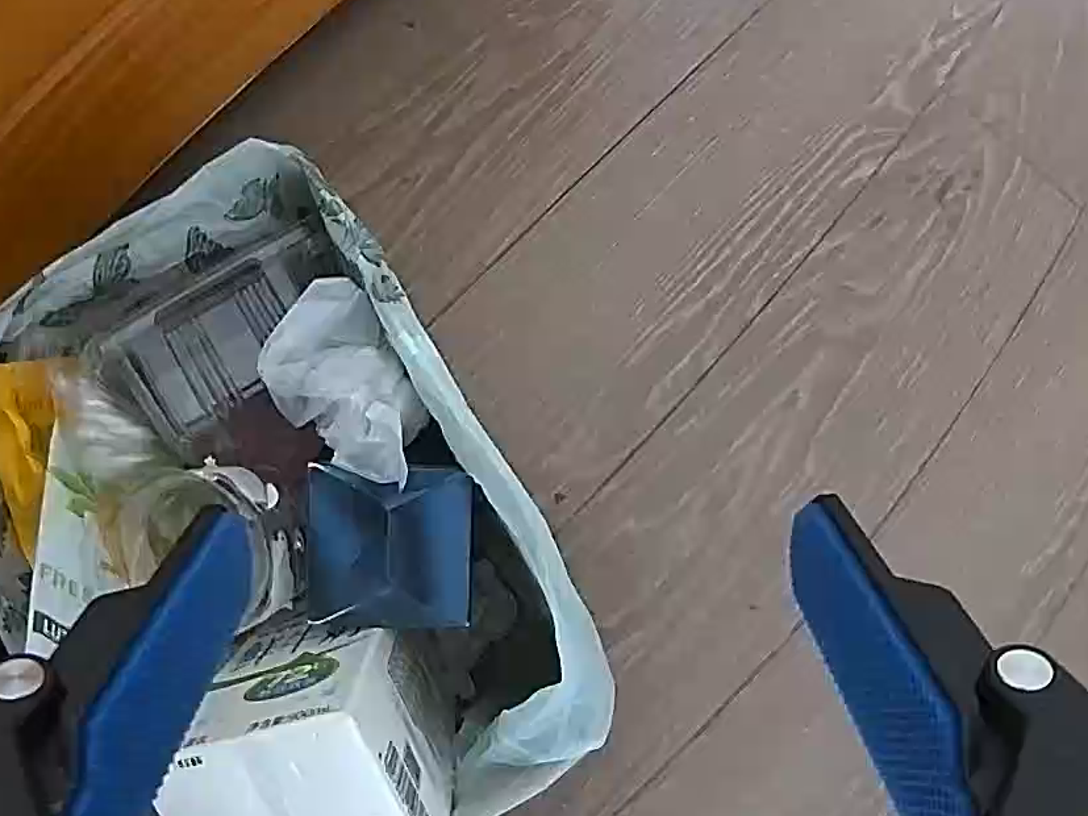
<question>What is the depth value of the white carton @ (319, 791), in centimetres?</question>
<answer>19 centimetres</answer>
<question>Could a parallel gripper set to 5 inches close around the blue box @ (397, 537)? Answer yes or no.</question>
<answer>yes</answer>
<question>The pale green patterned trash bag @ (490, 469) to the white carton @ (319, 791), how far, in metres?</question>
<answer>0.12 metres</answer>
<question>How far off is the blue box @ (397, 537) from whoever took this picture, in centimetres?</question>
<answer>28 centimetres</answer>
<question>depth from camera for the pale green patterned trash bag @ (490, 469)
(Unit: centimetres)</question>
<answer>26 centimetres</answer>
